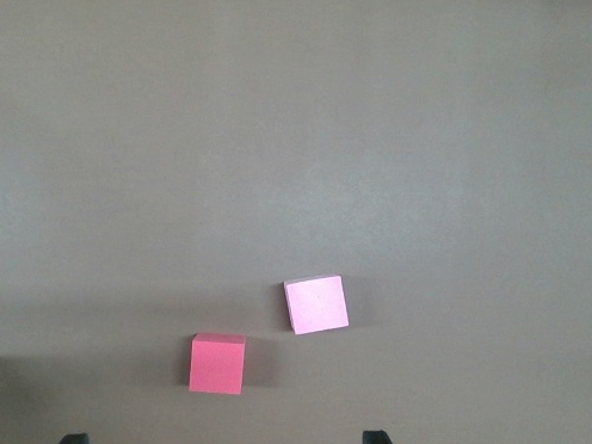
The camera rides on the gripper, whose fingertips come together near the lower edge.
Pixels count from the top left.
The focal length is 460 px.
- Is the reddish-pink block near (216, 352) on the gripper's right or left side?
- Left!
- How far is the reddish-pink block near (216, 352) beyond where the jaws currently end, along the gripper axis?
- Approximately 36.2 centimetres.
